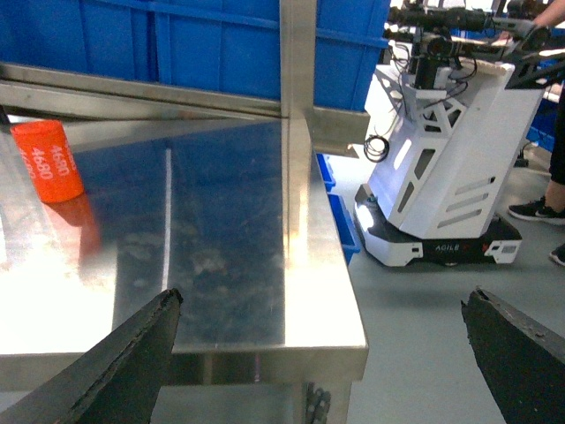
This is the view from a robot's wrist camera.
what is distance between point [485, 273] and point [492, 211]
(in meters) 0.29 metres.
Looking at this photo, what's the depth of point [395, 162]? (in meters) 1.52 metres.
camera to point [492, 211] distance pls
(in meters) 1.42 metres.
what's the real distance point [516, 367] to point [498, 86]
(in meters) 1.43 metres.
